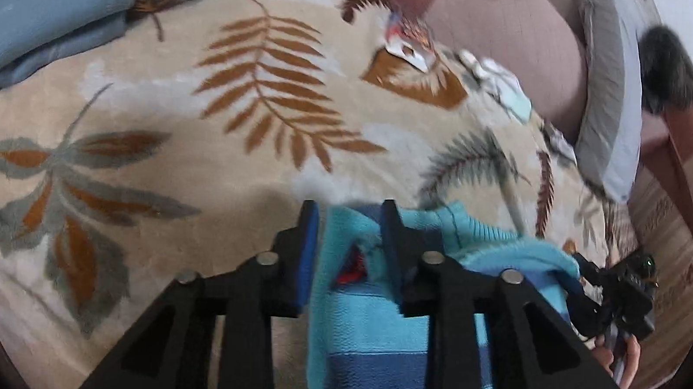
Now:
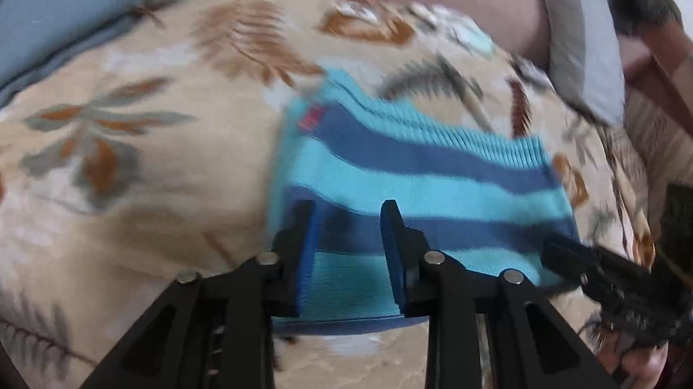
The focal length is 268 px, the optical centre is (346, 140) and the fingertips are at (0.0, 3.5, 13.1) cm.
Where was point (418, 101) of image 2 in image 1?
[462, 190]
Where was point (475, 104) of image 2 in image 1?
[513, 194]
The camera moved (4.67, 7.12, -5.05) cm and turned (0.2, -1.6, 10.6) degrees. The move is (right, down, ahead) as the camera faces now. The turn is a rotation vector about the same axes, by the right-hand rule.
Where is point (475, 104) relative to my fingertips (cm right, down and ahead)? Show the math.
Match in image 1: (513, 194)
Lens distortion: too large to triangulate
Depth by eye: about 30.2 cm
Right of the camera: about 15.9 cm
Down from the camera: about -4.4 cm
Offset = (right, down, depth) - fingertips = (15.9, -4.4, 30.2) - (0.0, 3.5, 13.1) = (15.9, -7.9, 17.1) cm
If I closed now, would that point be between the fingertips? no
